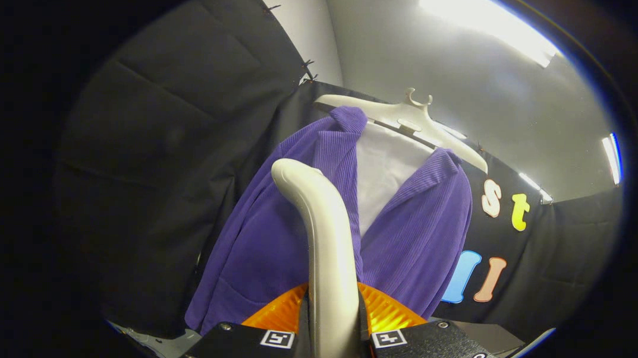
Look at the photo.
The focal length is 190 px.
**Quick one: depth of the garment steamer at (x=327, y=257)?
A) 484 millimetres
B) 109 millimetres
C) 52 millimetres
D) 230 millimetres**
B)

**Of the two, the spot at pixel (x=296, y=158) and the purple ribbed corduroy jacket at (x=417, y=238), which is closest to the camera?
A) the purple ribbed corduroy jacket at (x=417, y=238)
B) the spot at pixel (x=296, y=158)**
A)

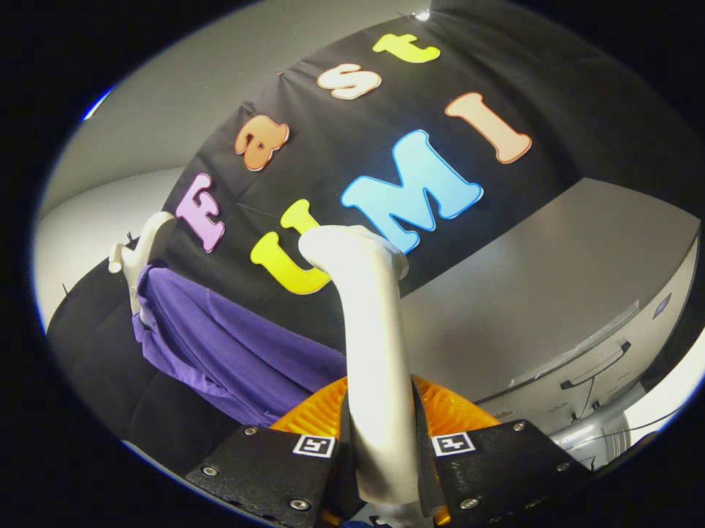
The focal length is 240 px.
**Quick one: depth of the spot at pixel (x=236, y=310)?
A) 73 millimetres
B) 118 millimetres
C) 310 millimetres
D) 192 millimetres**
C)

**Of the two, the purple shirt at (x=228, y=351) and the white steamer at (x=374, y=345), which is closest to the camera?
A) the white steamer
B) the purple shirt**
A)

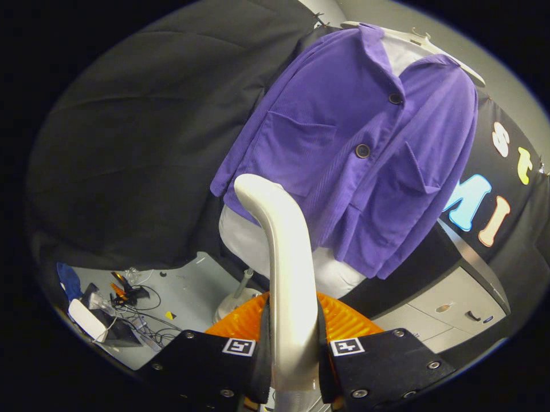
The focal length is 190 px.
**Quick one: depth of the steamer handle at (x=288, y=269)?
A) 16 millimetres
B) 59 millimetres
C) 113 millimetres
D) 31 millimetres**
C)

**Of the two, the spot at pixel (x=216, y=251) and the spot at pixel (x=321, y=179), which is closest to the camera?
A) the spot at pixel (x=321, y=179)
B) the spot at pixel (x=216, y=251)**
A)

